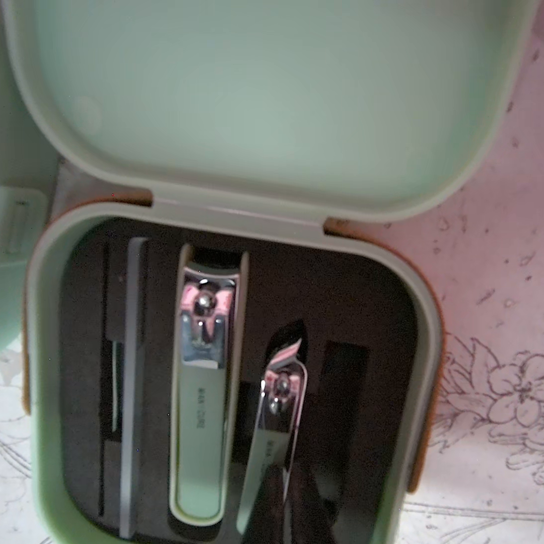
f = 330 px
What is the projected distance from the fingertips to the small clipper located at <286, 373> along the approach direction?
The along-axis distance from the fingertips to the small clipper located at <286, 373> works out to 0.010 m.
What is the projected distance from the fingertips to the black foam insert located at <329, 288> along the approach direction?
The along-axis distance from the fingertips to the black foam insert located at <329, 288> works out to 0.016 m.
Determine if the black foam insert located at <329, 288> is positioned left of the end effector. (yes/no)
no
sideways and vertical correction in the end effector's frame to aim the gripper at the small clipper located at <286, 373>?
The in-plane displacement from the gripper axis to the small clipper located at <286, 373> amounts to 0.001 m left and 0.028 m up.
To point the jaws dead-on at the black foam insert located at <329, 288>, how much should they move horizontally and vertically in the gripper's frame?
The alignment correction needed for the black foam insert located at <329, 288> in the end effector's frame is 0.010 m right and 0.050 m up.
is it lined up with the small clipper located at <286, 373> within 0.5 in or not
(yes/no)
no
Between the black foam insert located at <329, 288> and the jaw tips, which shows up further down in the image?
In the image, the jaw tips appear further down.
